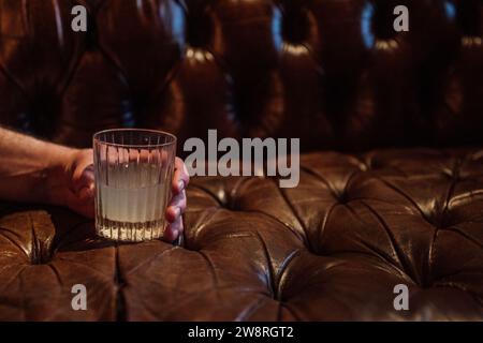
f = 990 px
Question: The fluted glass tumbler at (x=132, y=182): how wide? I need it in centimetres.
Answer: About 6.8 cm.

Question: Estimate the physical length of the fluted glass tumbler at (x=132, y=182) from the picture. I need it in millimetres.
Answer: About 102 mm, I think.

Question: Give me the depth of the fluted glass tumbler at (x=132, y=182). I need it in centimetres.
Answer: I'd estimate 91.2 cm.

